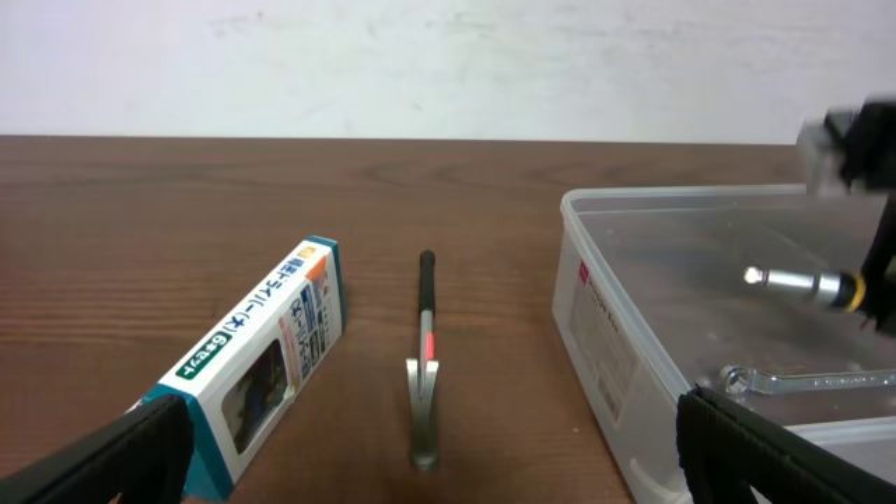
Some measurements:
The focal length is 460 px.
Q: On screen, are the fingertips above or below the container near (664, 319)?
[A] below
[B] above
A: [A] below
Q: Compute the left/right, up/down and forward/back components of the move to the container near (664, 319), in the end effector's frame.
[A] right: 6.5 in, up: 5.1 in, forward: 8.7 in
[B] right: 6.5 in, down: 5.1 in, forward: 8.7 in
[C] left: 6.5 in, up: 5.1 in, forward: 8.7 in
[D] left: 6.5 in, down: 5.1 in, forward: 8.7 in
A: [B] right: 6.5 in, down: 5.1 in, forward: 8.7 in
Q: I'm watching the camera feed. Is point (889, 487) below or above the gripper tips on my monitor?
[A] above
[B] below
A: [B] below
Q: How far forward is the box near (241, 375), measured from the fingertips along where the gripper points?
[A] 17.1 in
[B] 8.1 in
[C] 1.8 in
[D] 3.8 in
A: [D] 3.8 in
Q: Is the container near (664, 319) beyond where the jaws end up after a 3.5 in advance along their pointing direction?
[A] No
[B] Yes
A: [B] Yes
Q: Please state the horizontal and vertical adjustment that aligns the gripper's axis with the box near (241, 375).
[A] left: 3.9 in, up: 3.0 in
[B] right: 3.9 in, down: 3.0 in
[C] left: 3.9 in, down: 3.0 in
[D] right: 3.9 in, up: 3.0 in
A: [C] left: 3.9 in, down: 3.0 in
